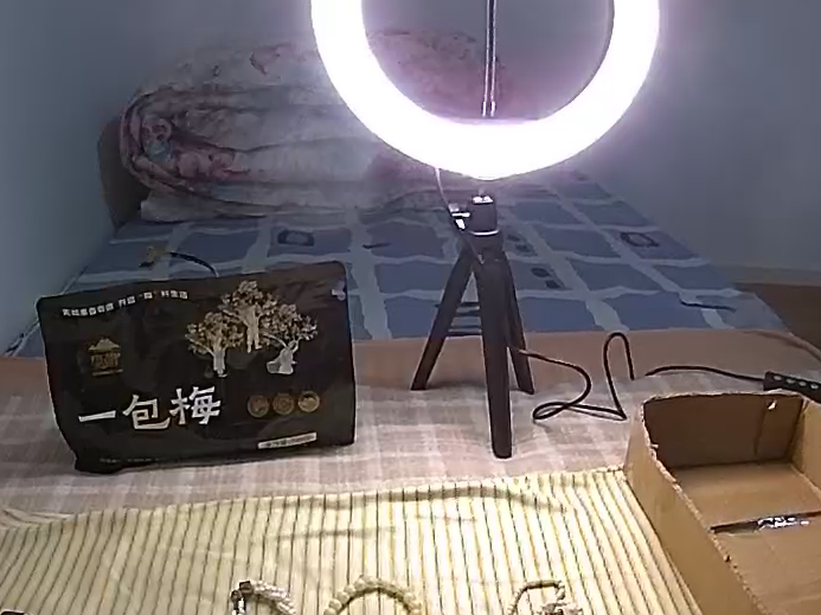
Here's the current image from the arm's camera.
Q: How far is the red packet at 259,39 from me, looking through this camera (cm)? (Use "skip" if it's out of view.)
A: skip
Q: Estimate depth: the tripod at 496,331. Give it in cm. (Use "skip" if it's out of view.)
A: From the lens, the tripod at 496,331 is about 56.5 cm away.
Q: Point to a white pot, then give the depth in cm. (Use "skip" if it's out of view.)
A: skip
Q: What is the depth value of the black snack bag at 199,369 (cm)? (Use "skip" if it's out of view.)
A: Relative to the camera, the black snack bag at 199,369 sits at a depth of 54.0 cm.
